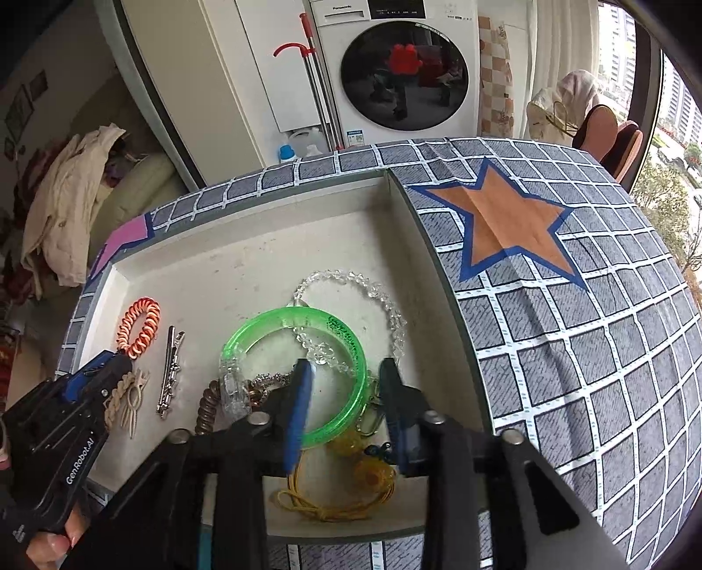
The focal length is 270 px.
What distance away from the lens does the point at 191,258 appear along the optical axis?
0.22 meters

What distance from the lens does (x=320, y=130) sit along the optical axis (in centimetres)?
100.1

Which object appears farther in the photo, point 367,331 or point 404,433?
point 367,331

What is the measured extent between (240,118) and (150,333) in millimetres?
803

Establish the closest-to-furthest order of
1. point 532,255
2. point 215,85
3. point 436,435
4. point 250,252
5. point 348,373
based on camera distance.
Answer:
point 436,435, point 348,373, point 532,255, point 250,252, point 215,85

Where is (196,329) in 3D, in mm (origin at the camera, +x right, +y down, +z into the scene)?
(-105, 21, 173)

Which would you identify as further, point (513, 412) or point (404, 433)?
point (513, 412)

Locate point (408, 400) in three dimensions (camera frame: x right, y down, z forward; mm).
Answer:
(23, 35, 88)

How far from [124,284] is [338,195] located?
0.800ft

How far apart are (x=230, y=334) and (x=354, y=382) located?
88mm

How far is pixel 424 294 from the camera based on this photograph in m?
0.15

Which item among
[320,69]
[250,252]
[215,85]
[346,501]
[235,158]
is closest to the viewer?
[346,501]

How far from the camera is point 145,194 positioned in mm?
661

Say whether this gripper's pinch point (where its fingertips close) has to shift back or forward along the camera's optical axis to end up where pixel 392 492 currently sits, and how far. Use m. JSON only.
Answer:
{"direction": "back", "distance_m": 0.028}

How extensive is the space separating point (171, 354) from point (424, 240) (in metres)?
0.18

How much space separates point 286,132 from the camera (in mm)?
1024

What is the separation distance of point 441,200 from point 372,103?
940mm

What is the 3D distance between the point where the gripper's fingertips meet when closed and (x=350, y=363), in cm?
1.2

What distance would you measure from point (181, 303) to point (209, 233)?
0.205 ft

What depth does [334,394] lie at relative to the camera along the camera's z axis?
13.4 centimetres

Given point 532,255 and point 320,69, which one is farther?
point 320,69

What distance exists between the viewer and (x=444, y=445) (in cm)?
6.3

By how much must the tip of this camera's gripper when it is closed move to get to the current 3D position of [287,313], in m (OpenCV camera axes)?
(-0.032, -0.029, 0.018)

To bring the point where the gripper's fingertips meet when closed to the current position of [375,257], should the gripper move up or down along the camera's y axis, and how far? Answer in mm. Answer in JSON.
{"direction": "up", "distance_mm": 65}

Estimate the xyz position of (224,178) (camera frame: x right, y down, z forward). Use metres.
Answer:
(-0.448, -0.454, 0.872)

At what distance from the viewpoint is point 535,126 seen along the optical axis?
1.852 ft

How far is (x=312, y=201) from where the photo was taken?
194 mm
